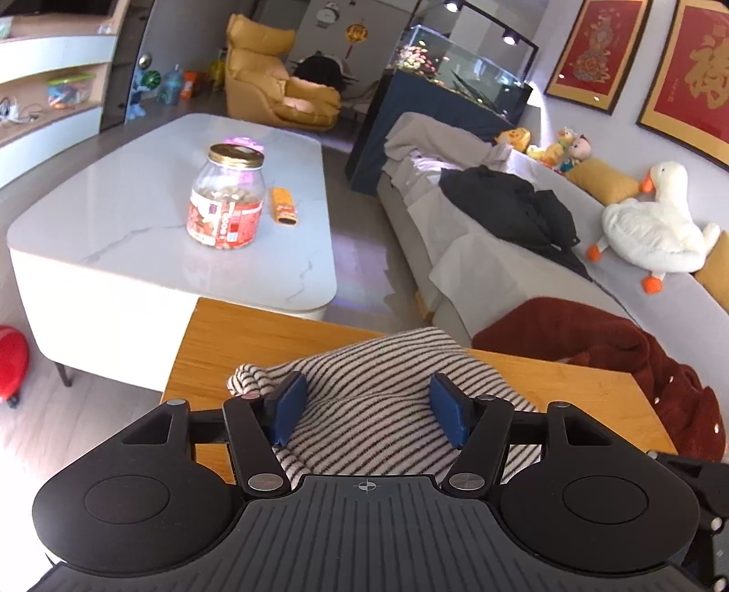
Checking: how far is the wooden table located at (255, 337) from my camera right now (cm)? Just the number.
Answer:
22.7
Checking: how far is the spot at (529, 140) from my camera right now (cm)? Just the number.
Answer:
192.8
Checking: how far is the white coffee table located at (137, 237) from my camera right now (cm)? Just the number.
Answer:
43.5
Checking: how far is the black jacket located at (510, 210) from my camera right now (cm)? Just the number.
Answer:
103.4
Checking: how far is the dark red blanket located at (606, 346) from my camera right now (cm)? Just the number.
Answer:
54.8
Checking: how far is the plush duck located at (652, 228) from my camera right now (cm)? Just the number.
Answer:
89.2
